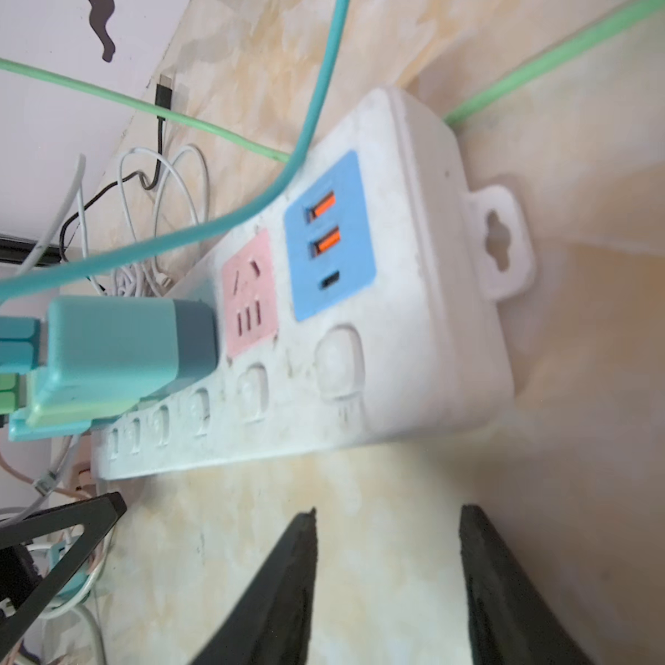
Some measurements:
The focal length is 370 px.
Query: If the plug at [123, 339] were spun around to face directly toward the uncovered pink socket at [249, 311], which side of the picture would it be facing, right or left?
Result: right
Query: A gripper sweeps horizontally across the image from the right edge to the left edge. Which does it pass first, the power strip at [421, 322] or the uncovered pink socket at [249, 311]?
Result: the power strip
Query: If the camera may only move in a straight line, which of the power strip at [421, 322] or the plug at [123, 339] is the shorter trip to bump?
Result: the power strip
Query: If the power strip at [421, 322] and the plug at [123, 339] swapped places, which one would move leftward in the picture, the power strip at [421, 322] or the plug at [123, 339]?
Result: the power strip
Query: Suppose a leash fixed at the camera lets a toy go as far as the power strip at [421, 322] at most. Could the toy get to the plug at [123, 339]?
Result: no
